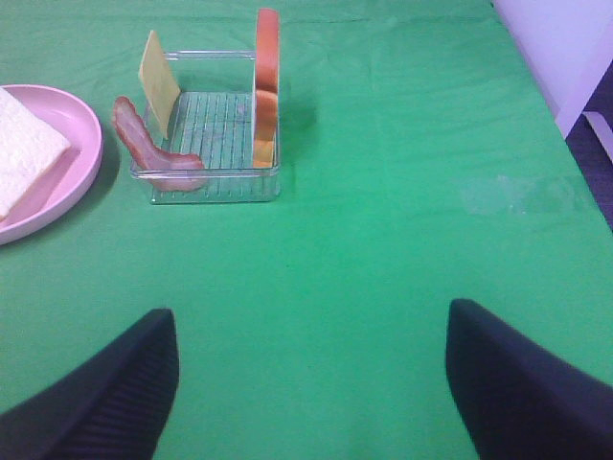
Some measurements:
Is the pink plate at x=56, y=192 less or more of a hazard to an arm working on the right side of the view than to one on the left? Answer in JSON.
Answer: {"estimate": "less"}
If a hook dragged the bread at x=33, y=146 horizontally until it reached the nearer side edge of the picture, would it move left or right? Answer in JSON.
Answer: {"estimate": "left"}
